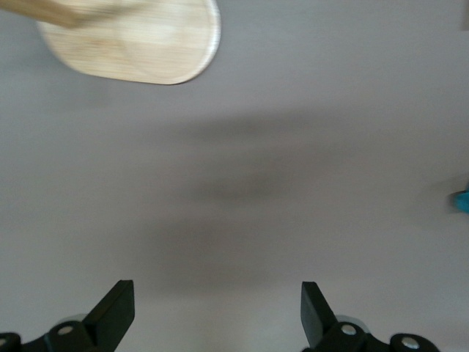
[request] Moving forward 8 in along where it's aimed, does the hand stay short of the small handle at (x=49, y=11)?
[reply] Nope.
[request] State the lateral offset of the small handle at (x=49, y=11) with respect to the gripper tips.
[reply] 18.8 cm to the left.
